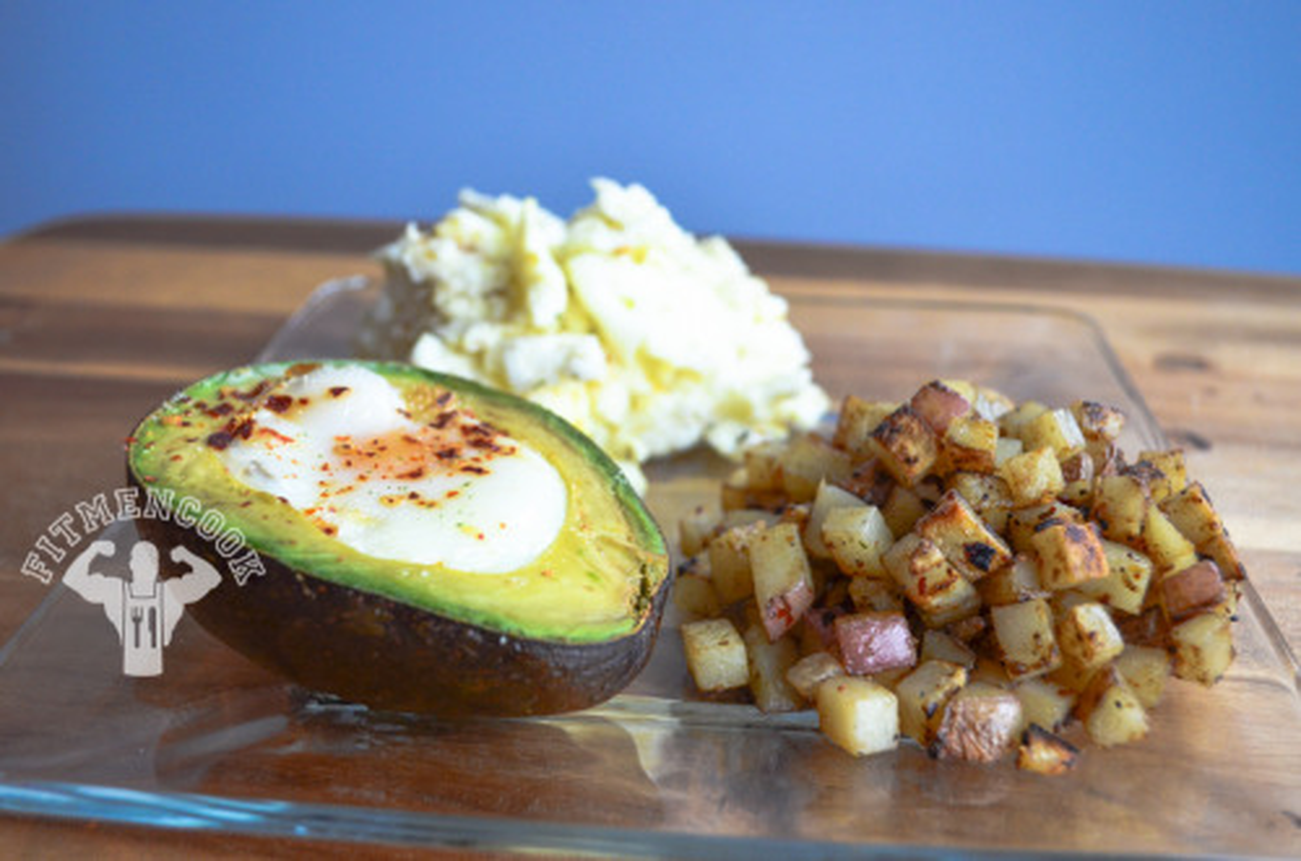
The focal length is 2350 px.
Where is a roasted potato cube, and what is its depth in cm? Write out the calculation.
Pixel: (781, 578)
Edges: (779, 524), (784, 633)
Span in pixels = sqrt((784 - 779)^2 + (633 - 524)^2) = 109 px
Physical span ≈ 2.1 cm
Depth = focal length * physical span / span in pixels = 2350 * 2.1 / 109 = 45.3 cm
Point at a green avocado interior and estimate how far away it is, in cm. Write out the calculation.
Pixel: (513, 602)
Edges: (134, 435), (664, 576)
Span in pixels = sqrt((664 - 134)^2 + (576 - 435)^2) = 548 px
Physical span ≈ 9.7 cm
Depth = focal length * physical span / span in pixels = 2350 * 9.7 / 548 = 41.6 cm
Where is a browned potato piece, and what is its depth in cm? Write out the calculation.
Pixel: (964, 537)
Edges: (932, 508), (997, 568)
Span in pixels = sqrt((997 - 932)^2 + (568 - 508)^2) = 88 px
Physical span ≈ 1.6 cm
Depth = focal length * physical span / span in pixels = 2350 * 1.6 / 88 = 42.7 cm
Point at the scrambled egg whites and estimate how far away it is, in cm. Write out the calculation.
Pixel: (599, 321)
Edges: (381, 258), (823, 394)
Span in pixels = sqrt((823 - 381)^2 + (394 - 258)^2) = 462 px
Physical span ≈ 10.7 cm
Depth = focal length * physical span / span in pixels = 2350 * 10.7 / 462 = 54.4 cm
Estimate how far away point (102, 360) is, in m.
0.603
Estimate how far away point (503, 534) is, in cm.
41.3
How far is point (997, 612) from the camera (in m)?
0.428
